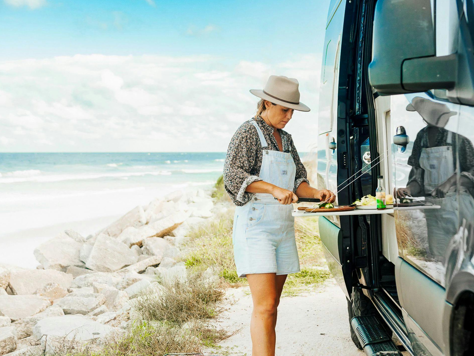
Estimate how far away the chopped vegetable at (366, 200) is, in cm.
353.3
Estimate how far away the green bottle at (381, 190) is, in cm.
339.6
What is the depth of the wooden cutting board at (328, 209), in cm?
324.9
